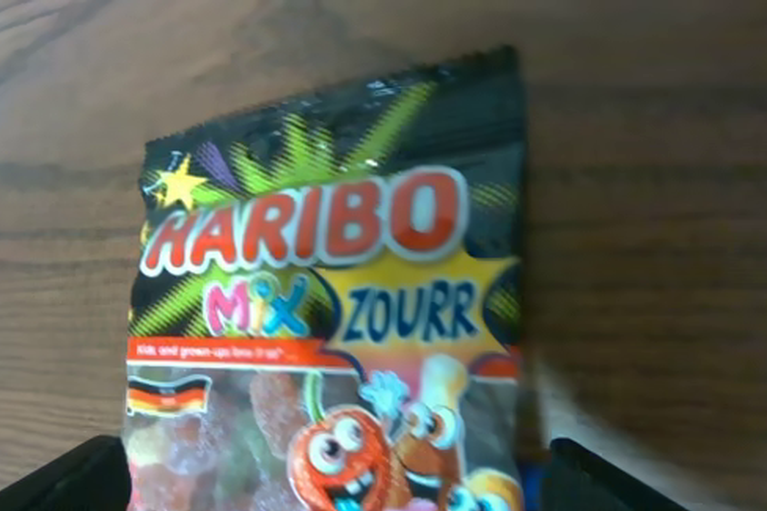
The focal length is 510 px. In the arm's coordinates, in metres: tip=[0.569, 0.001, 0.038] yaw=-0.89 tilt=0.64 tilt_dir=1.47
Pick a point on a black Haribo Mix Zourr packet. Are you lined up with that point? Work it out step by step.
Black Haribo Mix Zourr packet: at (326, 315)
Going straight down, the gripper lands at: (370, 432)
Error right in the image ≈ -0.013 m
Error up in the image ≈ 0.025 m
Image right, in the arm's axes = (cos(yaw), sin(yaw)) = (cos(-0.89), sin(-0.89)) = (0.629, -0.777)
Image up, in the arm's axes = (-sin(yaw), cos(yaw)) = (0.777, 0.629)
Move = error right × image right + error up × image up = -0.013 × (0.629, -0.777) + 0.025 × (0.777, 0.629) = (0.011, 0.026) m
Goal = tip + move = (0.569, 0.001) + (0.011, 0.026) = (0.580, 0.027) m
Length of the move = √(0.011² + 0.026²) = 0.028 m
Lined up (within 0.02 m)? 0.028 ≥ 0.02, so no
